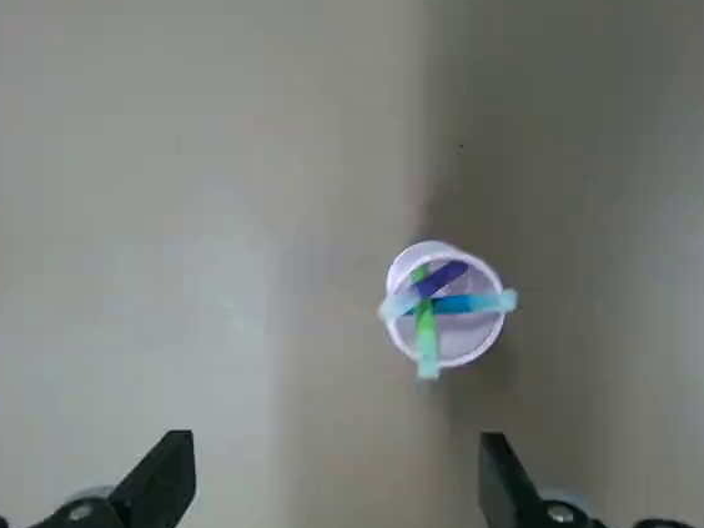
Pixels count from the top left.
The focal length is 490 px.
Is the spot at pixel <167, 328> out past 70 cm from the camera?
no
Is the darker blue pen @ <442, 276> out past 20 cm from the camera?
yes
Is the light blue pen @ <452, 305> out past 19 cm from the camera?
yes
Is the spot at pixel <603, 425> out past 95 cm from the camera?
no
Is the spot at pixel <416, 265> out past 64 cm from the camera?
no
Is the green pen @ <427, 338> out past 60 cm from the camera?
no
